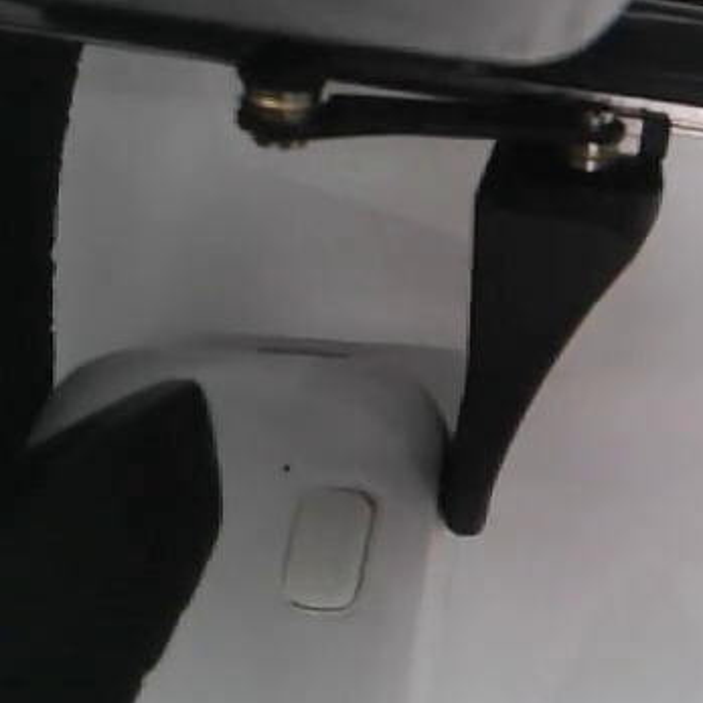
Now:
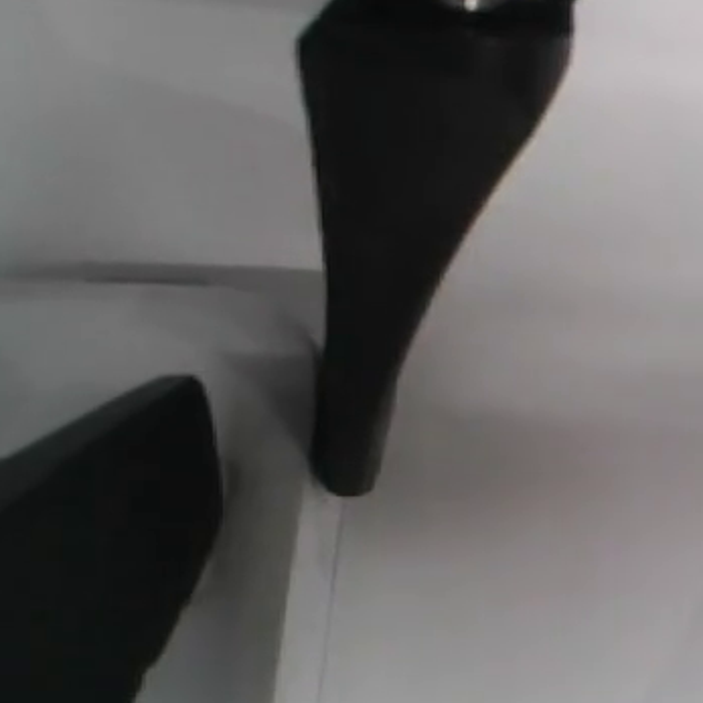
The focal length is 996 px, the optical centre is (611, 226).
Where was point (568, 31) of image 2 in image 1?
[659, 188]
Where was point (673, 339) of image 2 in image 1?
out of view
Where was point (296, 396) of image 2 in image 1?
[427, 452]
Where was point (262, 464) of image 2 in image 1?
[400, 505]
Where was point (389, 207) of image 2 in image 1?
[523, 311]
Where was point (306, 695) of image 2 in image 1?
[422, 699]
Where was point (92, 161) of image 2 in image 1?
[258, 255]
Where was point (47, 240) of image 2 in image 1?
[221, 318]
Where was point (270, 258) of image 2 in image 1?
[397, 339]
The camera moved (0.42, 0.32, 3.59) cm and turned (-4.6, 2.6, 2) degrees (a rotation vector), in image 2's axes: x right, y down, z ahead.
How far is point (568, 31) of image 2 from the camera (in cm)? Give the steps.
Match in image 1: (659, 188)
Lens distortion: small
Corrected for the turn = (659, 188) rotated by (4.6, -2.6, -2) degrees = (611, 107)
Disparity in y = 107 - 31 = 76 px
Pixels from centre = 107 - 226 = -119 px
Depth = (focal length * move down - pixels from centre * move ahead) / disparity = (996 * 0.32 - (-119) * 3.59) / 76 = (318.72 - (-427.21)) / 76 = 745.93 / 76 = 9.8 cm
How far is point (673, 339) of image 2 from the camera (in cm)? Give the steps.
Match in image 1: out of view, so can't triangulate
Depth: about 16.4 cm
